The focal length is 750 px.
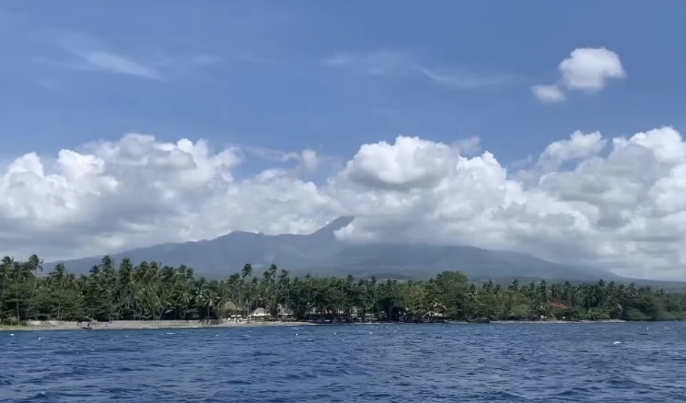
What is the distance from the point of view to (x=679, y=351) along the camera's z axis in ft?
177

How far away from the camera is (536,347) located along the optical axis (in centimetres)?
6126

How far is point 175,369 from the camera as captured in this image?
40106 mm

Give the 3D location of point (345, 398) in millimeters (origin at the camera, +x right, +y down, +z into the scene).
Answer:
(102, 7267, 27767)

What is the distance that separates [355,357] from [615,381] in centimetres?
1925

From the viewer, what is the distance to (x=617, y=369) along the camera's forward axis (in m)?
39.5

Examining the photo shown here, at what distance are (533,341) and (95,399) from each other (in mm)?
52306

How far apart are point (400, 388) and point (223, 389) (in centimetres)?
715

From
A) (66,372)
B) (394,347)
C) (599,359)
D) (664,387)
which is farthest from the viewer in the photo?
(394,347)

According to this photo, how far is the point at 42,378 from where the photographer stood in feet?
117

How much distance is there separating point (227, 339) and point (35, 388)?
161ft

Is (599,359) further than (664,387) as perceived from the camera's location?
Yes

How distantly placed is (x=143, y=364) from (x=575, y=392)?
2493cm

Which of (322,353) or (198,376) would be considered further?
(322,353)

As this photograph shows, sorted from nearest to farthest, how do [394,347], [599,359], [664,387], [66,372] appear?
[664,387]
[66,372]
[599,359]
[394,347]

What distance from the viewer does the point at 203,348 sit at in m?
60.9

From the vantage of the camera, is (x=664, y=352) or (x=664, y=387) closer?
(x=664, y=387)

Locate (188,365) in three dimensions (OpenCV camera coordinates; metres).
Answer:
(-8.68, 9.23, 42.42)

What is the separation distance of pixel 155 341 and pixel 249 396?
1931 inches

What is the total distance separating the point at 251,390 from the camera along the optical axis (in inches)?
1179

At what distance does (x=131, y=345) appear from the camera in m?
66.7

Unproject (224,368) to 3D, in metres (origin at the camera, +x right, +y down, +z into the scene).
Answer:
(-6.35, 8.94, 40.43)

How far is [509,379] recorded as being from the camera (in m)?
34.5
